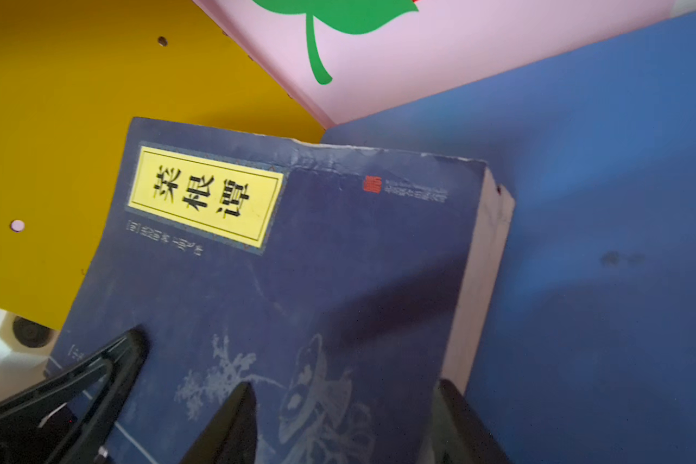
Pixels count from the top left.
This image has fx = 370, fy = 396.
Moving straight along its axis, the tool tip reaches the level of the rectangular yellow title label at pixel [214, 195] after 3 in.
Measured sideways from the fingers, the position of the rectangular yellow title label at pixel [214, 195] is 2 in to the left.
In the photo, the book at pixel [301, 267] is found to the left of the gripper.
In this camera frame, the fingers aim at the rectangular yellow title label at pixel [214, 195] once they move up.
